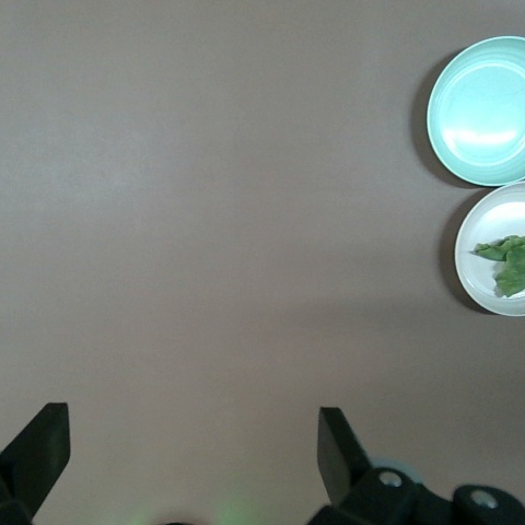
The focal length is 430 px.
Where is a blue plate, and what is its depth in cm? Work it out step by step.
Position in the image: (498, 101)
Endpoints: (497, 37), (497, 185)
Apparent size = 185 − 37 = 148 px
Physical size ≈ 19.9 cm
Depth = focal length × physical size / apparent size = 430 × 19.9 / 148 = 57.8 cm
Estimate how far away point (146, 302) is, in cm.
65.8
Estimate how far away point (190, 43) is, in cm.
59.9
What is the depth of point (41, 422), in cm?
13.2
